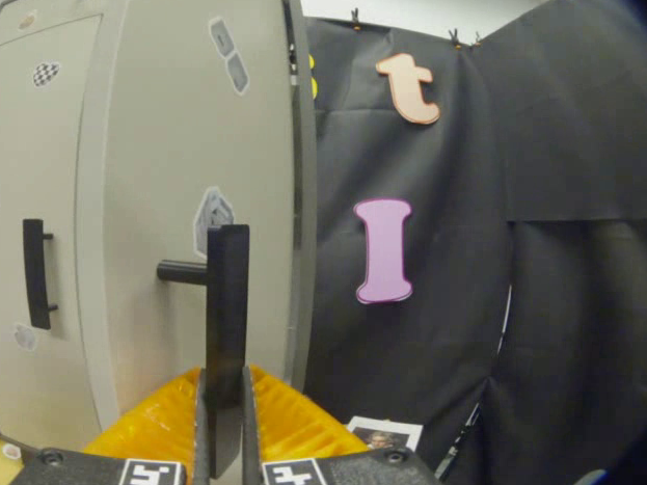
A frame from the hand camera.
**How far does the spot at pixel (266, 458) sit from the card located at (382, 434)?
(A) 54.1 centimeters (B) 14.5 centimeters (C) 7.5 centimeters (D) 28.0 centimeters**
A

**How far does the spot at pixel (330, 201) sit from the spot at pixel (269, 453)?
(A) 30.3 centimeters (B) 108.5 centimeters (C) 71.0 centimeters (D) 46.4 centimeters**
C

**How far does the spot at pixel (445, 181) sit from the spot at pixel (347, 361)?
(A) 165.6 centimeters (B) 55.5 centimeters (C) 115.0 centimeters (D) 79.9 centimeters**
B

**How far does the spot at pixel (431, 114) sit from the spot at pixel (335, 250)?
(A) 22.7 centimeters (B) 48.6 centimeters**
B

